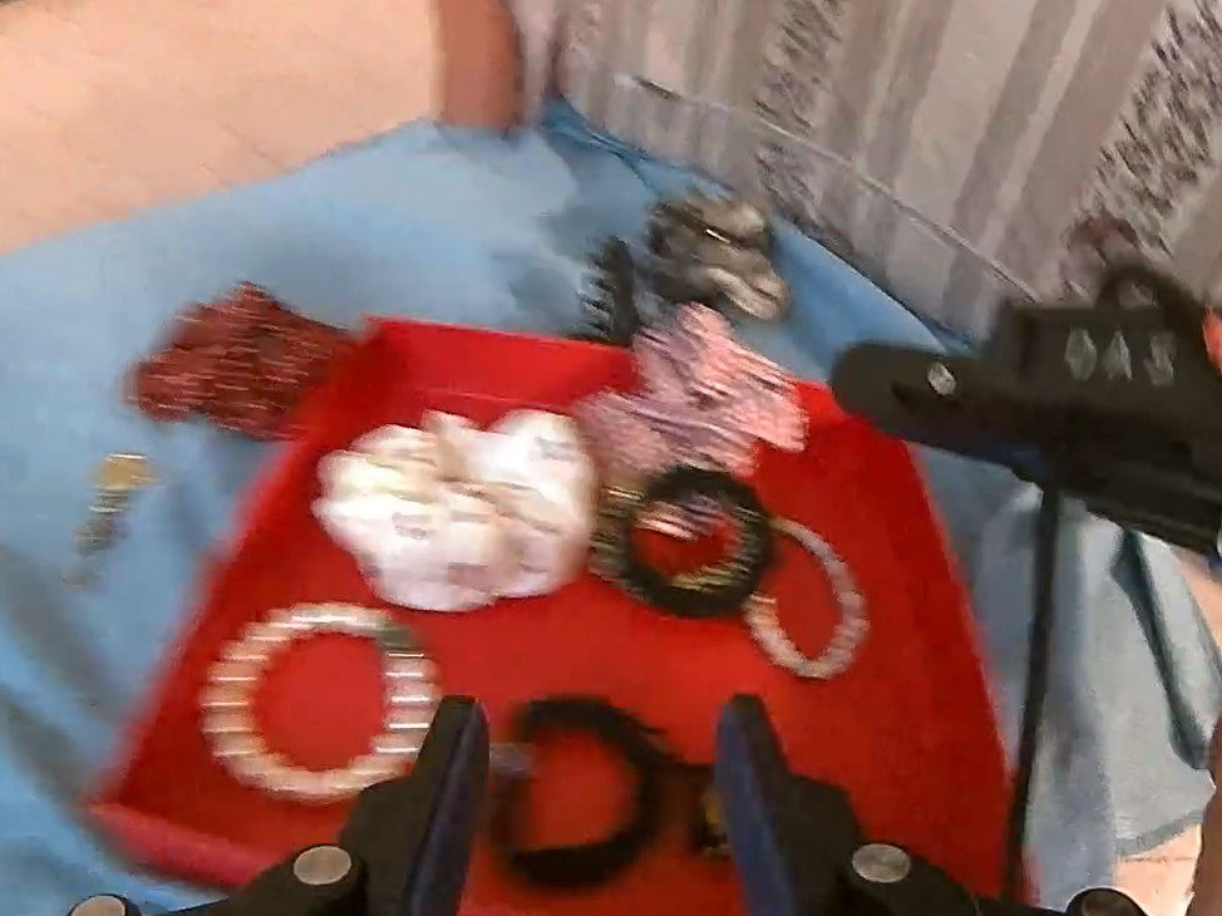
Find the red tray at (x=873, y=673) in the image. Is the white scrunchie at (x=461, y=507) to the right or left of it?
Left.
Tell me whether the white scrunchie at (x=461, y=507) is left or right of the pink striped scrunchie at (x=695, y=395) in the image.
Left.
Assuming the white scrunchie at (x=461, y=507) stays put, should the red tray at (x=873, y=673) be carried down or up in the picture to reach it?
Up.
